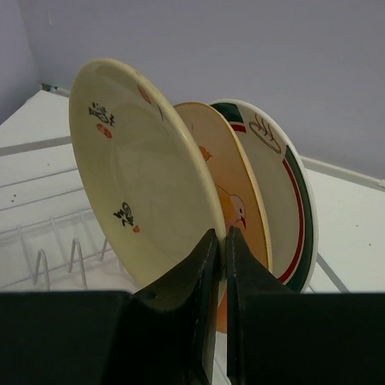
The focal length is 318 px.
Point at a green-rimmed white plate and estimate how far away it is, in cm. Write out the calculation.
Pixel: (270, 172)
Edge pixels: (244, 102), (310, 280)
Apparent span = √((310 - 244)² + (280 - 102)²) = 190 px
Actual span ≈ 14.2 cm
Depth = focal length × actual span / apparent span = 318 × 14.2 / 190 = 23.8 cm
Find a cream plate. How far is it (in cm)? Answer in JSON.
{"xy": [130, 160], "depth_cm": 20.3}
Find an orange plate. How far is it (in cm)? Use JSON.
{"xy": [234, 193], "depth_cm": 24.5}
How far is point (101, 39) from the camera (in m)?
0.46
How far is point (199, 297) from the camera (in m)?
0.09
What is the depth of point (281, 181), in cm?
25.3
